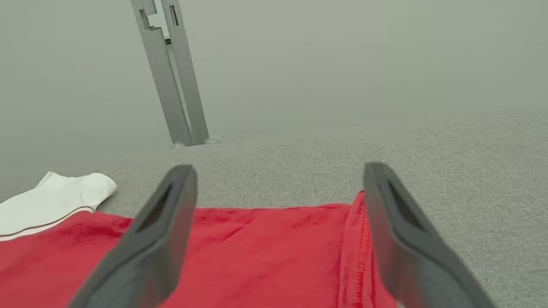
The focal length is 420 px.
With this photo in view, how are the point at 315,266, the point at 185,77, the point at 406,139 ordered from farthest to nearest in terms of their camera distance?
the point at 185,77 > the point at 406,139 > the point at 315,266

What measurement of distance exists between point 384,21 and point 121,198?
0.54m

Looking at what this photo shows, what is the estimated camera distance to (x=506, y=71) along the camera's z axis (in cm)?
76.5

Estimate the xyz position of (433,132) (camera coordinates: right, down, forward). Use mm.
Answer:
(174, -23, 460)

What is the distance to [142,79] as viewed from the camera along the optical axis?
78.8cm

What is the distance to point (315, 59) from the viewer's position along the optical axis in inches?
30.08

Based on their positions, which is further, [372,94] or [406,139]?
[372,94]

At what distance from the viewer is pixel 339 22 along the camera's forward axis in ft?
2.40

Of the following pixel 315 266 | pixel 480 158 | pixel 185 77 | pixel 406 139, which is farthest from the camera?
pixel 185 77

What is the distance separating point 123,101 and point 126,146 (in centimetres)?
9.7

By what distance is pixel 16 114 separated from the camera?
82.3 cm

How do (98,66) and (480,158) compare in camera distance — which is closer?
(480,158)

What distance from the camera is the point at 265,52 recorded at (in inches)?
29.86

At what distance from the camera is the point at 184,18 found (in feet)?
2.41

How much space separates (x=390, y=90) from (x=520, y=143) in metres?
0.39

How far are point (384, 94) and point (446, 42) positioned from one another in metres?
0.14

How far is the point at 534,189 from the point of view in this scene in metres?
0.35

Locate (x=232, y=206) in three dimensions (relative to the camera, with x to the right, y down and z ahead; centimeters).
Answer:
(-3.6, 4.6, 37.1)

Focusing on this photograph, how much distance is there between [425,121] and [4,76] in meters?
0.77

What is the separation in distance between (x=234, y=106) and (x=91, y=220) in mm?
494

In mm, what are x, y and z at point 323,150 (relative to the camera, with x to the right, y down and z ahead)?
(53, -4, 452)

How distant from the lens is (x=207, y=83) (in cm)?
79.0

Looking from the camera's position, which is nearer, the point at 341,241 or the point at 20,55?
the point at 341,241
